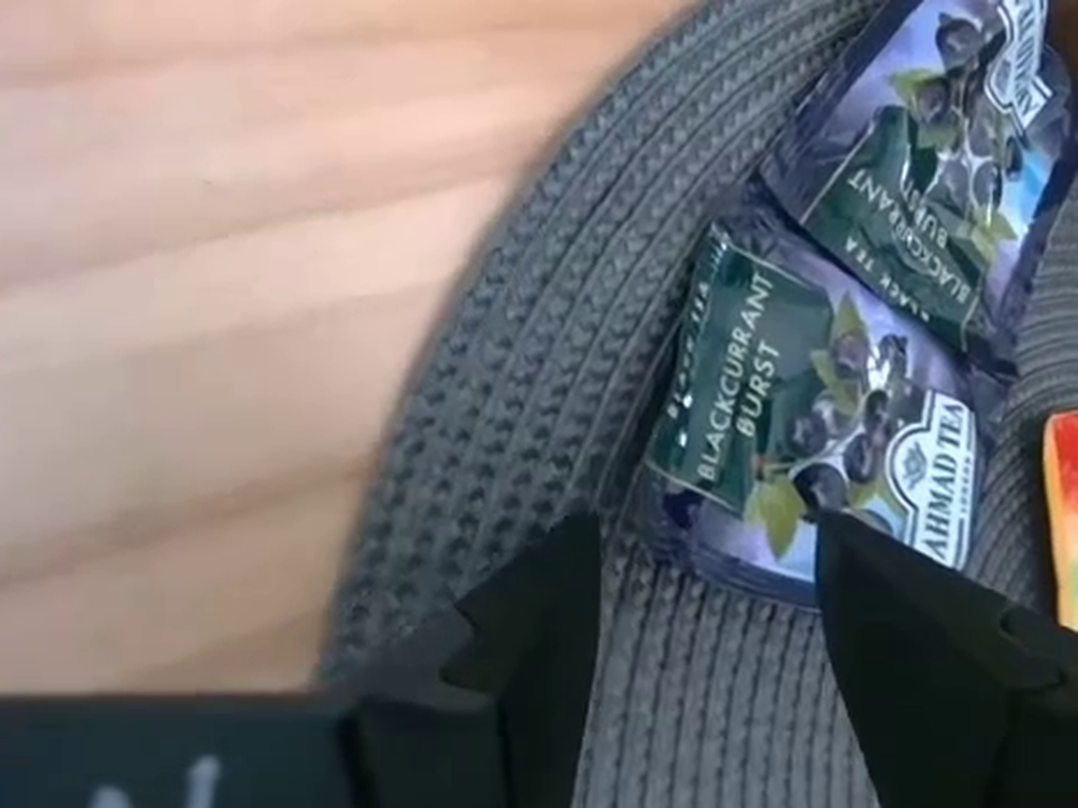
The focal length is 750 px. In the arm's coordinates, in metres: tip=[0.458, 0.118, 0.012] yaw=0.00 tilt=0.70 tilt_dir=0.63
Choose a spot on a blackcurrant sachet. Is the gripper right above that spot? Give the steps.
Blackcurrant sachet: pixel (809, 415)
Spot straight below the gripper: (694, 547)
Error right in the picture ≈ 0.021 m
Error up in the picture ≈ 0.020 m
Picture right, in the arm's axes = (cos(yaw), sin(yaw)) = (cos(0.00), sin(0.00)) = (1.000, 0.000)
Picture up, in the arm's axes = (-sin(yaw), cos(yaw)) = (0.000, 1.000)
Move = error right × picture right + error up × picture up = 0.021 × (1.000, 0.000) + 0.020 × (0.000, 1.000) = (0.021, 0.020) m
Goal = tip + move = (0.458, 0.118) + (0.021, 0.020) = (0.479, 0.138) m
Distance to move = √(0.021² + 0.020²) = 0.029 m
Lined up (within 0.02 m)? 0.029 ≥ 0.02, so no
